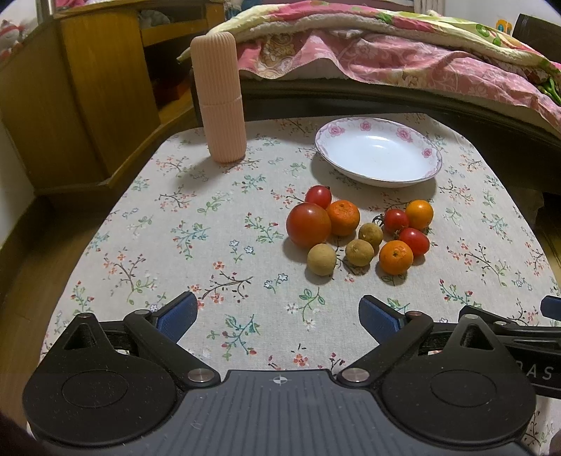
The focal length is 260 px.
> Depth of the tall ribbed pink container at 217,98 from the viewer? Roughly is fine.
about 0.29 metres
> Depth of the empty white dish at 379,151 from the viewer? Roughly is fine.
about 0.36 metres
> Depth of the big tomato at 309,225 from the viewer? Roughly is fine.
about 0.23 metres
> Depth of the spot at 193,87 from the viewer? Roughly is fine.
about 0.37 metres
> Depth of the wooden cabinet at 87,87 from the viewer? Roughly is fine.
about 0.44 metres
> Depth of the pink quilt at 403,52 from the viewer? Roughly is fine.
about 0.33 metres
